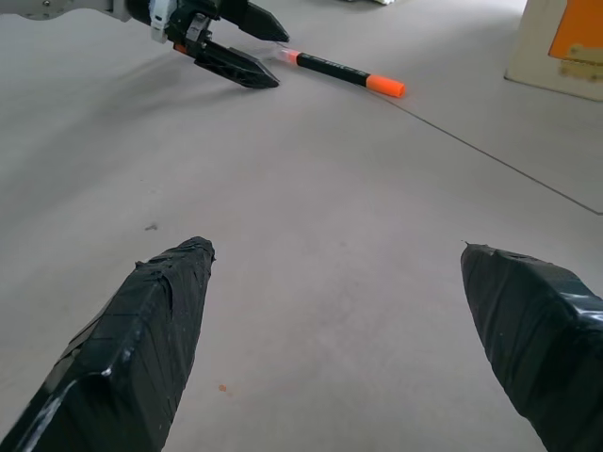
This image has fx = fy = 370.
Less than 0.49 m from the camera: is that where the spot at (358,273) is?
Yes.
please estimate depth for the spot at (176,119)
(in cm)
I'd say 32.4 cm.
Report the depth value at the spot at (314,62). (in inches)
About 13.0 in.
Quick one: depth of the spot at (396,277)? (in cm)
I'd say 19.8 cm.
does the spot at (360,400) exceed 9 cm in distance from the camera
Yes.
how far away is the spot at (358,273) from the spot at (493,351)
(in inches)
Close to 4.7 in.
